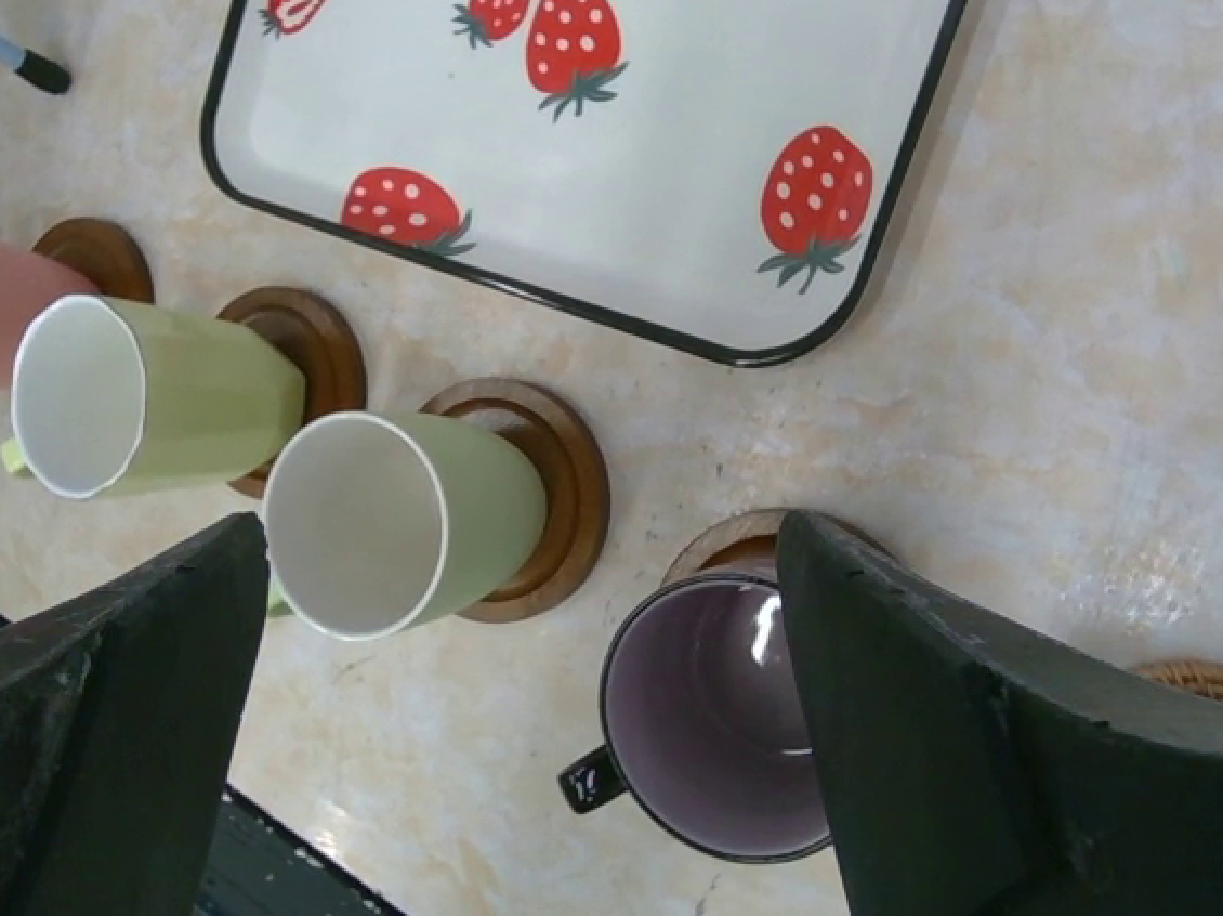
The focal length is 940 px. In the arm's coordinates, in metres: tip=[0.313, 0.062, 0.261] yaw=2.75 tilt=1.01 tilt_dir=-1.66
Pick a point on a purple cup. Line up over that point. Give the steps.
Purple cup: at (708, 748)
Spot straight below the gripper: (795, 498)
Gap right in the image ≈ -0.026 m
Gap up in the image ≈ -0.092 m
Image right, in the arm's axes = (cos(yaw), sin(yaw)) = (cos(2.75), sin(2.75)) = (-0.924, 0.382)
Image up, in the arm's axes = (-sin(yaw), cos(yaw)) = (-0.382, -0.924)
Move = gap right × image right + gap up × image up = -0.026 × (-0.924, 0.382) + (-0.092) × (-0.382, -0.924) = (0.059, 0.075) m
Goal = tip + move = (0.313, 0.062) + (0.059, 0.075) = (0.372, 0.137) m
Length of the move = √(0.059² + 0.075²) = 0.095 m
Already lined up (within 0.02 m)? 0.095 ≥ 0.02, so no
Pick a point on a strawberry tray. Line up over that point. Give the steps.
Strawberry tray: at (574, 83)
Spot straight below the gripper: (795, 498)
Gap right in the image ≈ -0.092 m
Gap up in the image ≈ 0.183 m
Image right, in the arm's axes = (cos(yaw), sin(yaw)) = (cos(2.75), sin(2.75)) = (-0.924, 0.382)
Image up, in the arm's axes = (-sin(yaw), cos(yaw)) = (-0.382, -0.924)
Move = gap right × image right + gap up × image up = -0.092 × (-0.924, 0.382) + 0.183 × (-0.382, -0.924) = (0.015, -0.204) m
Goal = tip + move = (0.313, 0.062) + (0.015, -0.204) = (0.328, -0.142) m
Length of the move = √(0.015² + (-0.204)²) = 0.205 m
Already lined up (within 0.02 m)? 0.205 ≥ 0.02, so no
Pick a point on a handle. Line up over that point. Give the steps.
Handle: at (594, 784)
Spot straight below the gripper: (795, 498)
Gap right in the image ≈ -0.054 m
Gap up in the image ≈ -0.096 m
Image right, in the arm's axes = (cos(yaw), sin(yaw)) = (cos(2.75), sin(2.75)) = (-0.924, 0.382)
Image up, in the arm's axes = (-sin(yaw), cos(yaw)) = (-0.382, -0.924)
Move = gap right × image right + gap up × image up = -0.054 × (-0.924, 0.382) + (-0.096) × (-0.382, -0.924) = (0.087, 0.068) m
Goal = tip + move = (0.313, 0.062) + (0.087, 0.068) = (0.400, 0.130) m
Length of the move = √(0.087² + 0.068²) = 0.110 m
Already lined up (within 0.02 m)? 0.110 ≥ 0.02, so no
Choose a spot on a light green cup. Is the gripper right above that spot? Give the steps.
Light green cup: at (401, 514)
Spot straight below the gripper: (795, 498)
Gap right in the image ≈ -0.145 m
Gap up in the image ≈ -0.007 m
Image right, in the arm's axes = (cos(yaw), sin(yaw)) = (cos(2.75), sin(2.75)) = (-0.924, 0.382)
Image up, in the arm's axes = (-sin(yaw), cos(yaw)) = (-0.382, -0.924)
Move = gap right × image right + gap up × image up = -0.145 × (-0.924, 0.382) + (-0.007) × (-0.382, -0.924) = (0.137, -0.049) m
Goal = tip + move = (0.313, 0.062) + (0.137, -0.049) = (0.450, 0.013) m
Length of the move = √(0.137² + (-0.049)²) = 0.145 m
Lined up (within 0.02 m)? 0.145 ≥ 0.02, so no
